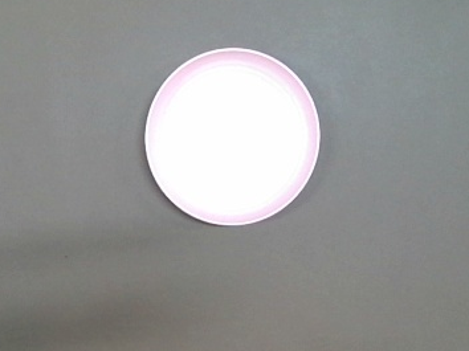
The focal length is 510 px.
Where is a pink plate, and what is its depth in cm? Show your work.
Position in the image: (232, 122)
Endpoints: (233, 48), (233, 224)
Size in pixels = 224 - 48 = 176 px
Physical size ~ 19.8 cm
Depth = focal length * physical size / size in pixels = 510 * 19.8 / 176 = 57.4 cm
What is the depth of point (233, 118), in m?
0.588
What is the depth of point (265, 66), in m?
0.575
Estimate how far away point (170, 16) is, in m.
0.578
